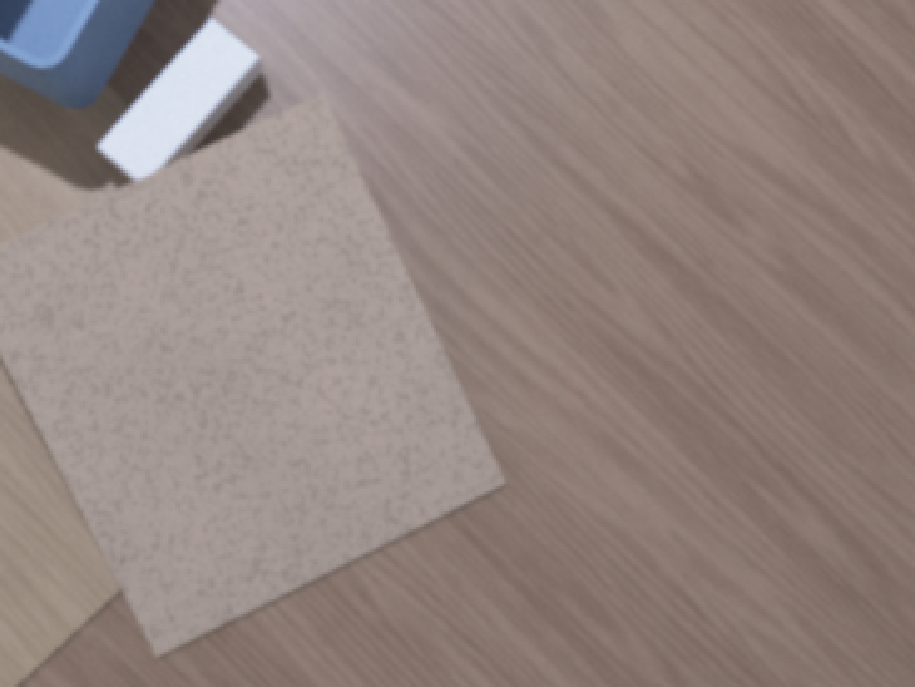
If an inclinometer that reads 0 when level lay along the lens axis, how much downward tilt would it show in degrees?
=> 82°
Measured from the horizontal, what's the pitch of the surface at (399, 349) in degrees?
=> 14°
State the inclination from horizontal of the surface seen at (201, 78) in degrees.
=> 0°
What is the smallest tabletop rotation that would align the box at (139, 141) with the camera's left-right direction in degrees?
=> 51°
